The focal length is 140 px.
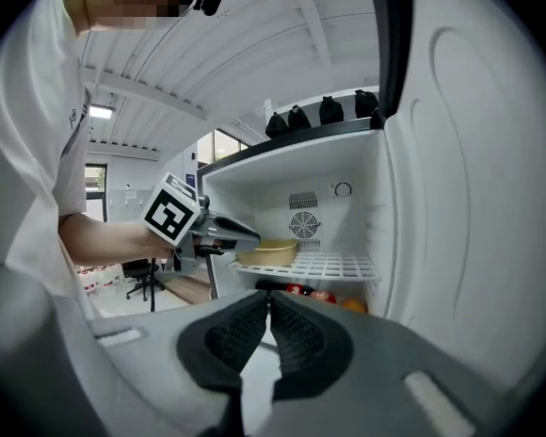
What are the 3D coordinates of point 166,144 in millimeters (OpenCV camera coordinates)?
(-2362, -1653, 2493)

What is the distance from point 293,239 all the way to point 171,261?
1.113 feet

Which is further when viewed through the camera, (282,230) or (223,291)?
(282,230)

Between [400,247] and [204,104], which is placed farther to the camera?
[204,104]

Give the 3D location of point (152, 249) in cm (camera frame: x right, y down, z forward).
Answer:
(-19.2, 4.9, 18.4)

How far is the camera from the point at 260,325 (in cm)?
9.1

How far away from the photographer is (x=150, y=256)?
0.607 feet

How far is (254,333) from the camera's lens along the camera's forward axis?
0.083 meters

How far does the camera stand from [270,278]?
1.571ft

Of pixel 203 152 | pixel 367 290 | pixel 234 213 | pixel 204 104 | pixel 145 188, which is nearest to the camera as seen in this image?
pixel 367 290

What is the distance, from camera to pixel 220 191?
14.44 inches

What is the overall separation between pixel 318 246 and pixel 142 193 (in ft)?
11.105

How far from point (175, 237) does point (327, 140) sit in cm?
26.1

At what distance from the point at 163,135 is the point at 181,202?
331.4 cm

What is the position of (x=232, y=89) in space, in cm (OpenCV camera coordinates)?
(-56.2, -180.6, 154.7)

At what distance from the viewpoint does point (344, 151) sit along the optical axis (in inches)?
8.99

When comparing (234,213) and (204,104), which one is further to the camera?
(204,104)

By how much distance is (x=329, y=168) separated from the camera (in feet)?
1.079

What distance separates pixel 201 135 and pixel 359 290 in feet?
9.977

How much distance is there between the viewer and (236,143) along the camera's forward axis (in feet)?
17.855

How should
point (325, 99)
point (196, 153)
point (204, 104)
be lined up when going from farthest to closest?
1. point (196, 153)
2. point (204, 104)
3. point (325, 99)

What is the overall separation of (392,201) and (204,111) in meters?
2.768

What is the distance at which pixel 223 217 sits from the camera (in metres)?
0.259
